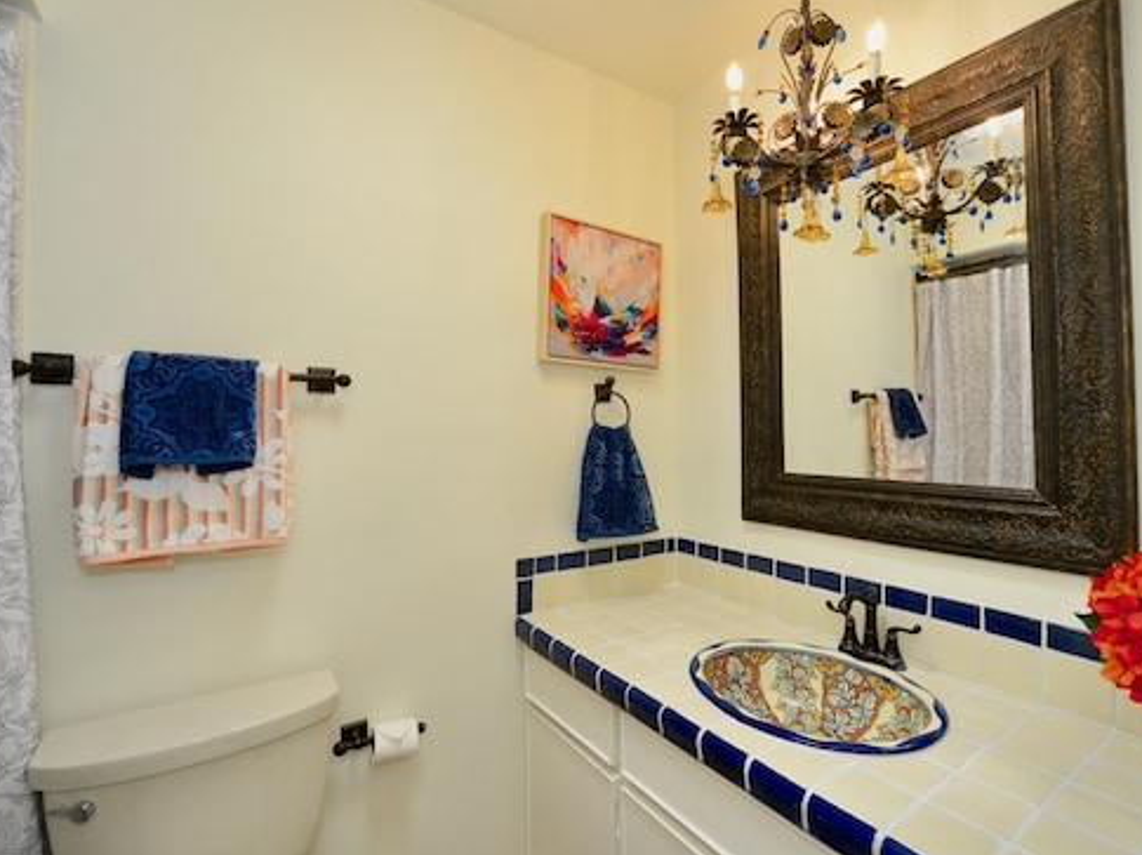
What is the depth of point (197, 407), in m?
1.045
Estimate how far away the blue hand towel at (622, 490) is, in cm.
161.2
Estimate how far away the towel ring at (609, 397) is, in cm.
167.6
